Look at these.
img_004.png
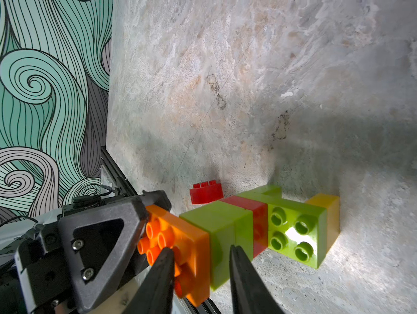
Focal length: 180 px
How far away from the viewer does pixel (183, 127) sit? Roughly 0.278 m from the viewpoint.
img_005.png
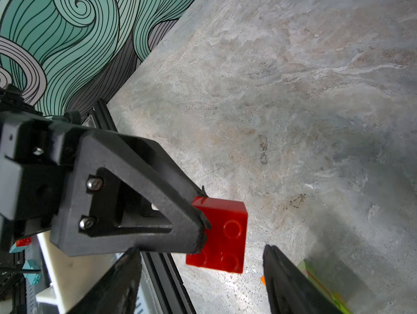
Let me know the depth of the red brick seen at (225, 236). That's 0.098 m.
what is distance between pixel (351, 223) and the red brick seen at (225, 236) They're about 0.262 m apart.
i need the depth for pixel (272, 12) The camera is 0.392 m from pixel (272, 12).
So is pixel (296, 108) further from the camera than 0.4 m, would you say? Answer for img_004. No
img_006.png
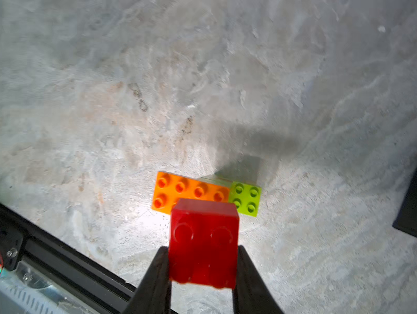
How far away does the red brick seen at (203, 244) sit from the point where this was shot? The red brick seen at (203, 244) sits about 0.082 m away.
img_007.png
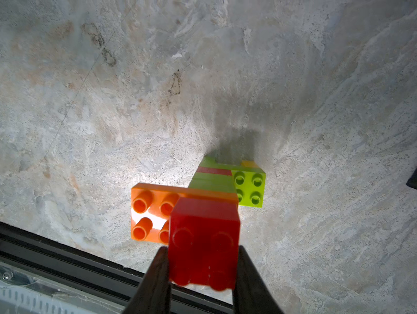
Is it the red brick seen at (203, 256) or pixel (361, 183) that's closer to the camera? The red brick seen at (203, 256) is closer to the camera.
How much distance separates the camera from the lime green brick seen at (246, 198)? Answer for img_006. Roughly 0.197 m from the viewpoint.
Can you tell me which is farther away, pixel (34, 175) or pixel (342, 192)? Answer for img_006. I think pixel (34, 175).
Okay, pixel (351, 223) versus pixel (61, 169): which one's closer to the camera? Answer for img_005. Looks like pixel (61, 169).
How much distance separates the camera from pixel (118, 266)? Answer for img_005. 0.077 m or so.
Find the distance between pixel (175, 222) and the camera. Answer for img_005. 0.090 m, roughly.
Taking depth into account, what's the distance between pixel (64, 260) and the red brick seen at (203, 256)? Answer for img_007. 0.308 m
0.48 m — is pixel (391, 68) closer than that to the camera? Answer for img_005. Yes
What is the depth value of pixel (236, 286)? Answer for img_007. 0.078 m from the camera.
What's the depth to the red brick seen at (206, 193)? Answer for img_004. Around 0.224 m.
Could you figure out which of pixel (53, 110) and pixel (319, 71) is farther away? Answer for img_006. I'd go with pixel (53, 110).
